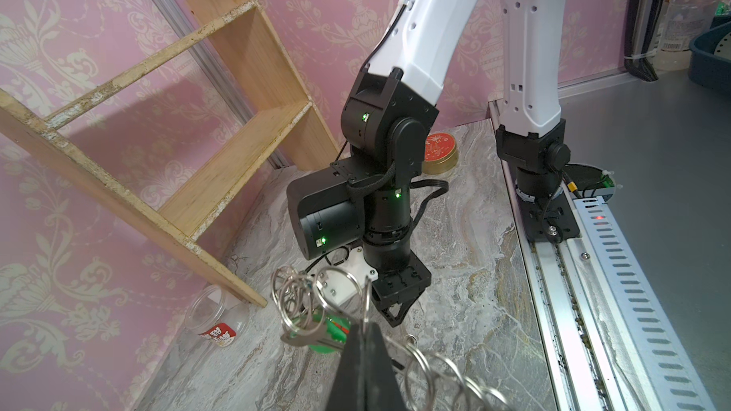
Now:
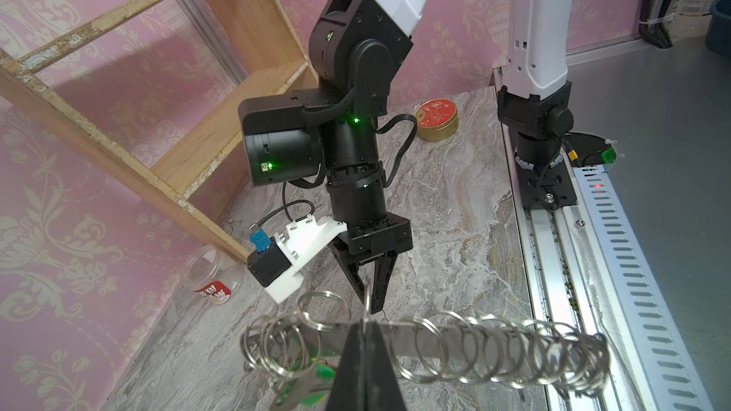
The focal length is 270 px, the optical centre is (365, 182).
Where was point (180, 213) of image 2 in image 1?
[187, 255]
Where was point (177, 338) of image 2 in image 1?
[180, 384]
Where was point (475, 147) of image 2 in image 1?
[476, 179]
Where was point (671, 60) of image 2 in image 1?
[659, 93]
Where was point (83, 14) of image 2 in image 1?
[101, 67]
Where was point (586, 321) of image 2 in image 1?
[600, 360]
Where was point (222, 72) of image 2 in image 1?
[228, 111]
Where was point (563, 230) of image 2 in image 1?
[568, 264]
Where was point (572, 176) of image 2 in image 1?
[573, 207]
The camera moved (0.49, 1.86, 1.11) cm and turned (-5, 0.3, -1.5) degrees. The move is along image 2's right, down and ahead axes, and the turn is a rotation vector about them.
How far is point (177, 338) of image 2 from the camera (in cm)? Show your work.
Match in image 1: (180, 384)
Lens distortion: small, but non-square pixels can throw off triangulation
Estimated depth ≈ 52.9 cm
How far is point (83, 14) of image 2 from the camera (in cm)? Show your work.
Match in image 1: (101, 67)
Lens distortion: small, but non-square pixels can throw off triangulation
Estimated depth ≈ 53.5 cm
